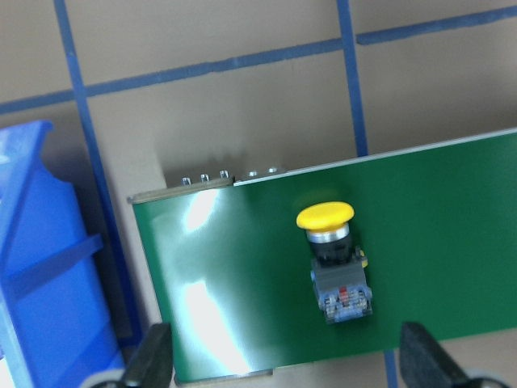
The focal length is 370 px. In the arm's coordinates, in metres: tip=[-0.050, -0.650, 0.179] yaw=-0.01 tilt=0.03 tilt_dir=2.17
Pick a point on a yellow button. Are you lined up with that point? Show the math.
Yellow button: pixel (327, 216)
Going straight down, the gripper lands at: (281, 257)
Error right in the image ≈ 0.033 m
Error up in the image ≈ 0.032 m
Image right, in the arm's axes = (cos(yaw), sin(yaw)) = (cos(-0.01), sin(-0.01)) = (1.000, -0.010)
Image up, in the arm's axes = (-sin(yaw), cos(yaw)) = (0.010, 1.000)
Move = error right × image right + error up × image up = 0.033 × (1.000, -0.010) + 0.032 × (0.010, 1.000) = (0.033, 0.032) m
Target = tip + move = (-0.050, -0.650) + (0.033, 0.032) = (-0.017, -0.618) m
Length of the move = √(0.033² + 0.032²) = 0.046 m
Lined up (within 0.02 m)? 0.046 ≥ 0.02, so no
